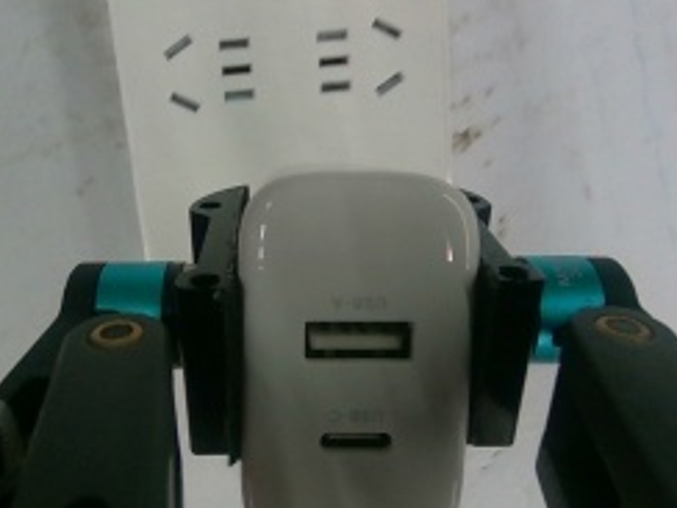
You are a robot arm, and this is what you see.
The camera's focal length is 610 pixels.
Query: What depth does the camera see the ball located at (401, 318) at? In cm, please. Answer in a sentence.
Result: I don't see the ball anywhere in the frame.
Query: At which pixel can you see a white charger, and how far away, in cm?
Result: (353, 365), 9.1 centimeters
